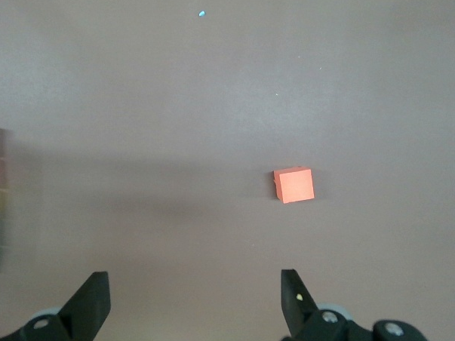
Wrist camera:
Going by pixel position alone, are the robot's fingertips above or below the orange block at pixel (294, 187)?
below
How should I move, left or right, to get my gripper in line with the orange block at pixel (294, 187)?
right
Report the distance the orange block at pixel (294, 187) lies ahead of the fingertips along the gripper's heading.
0.399 m
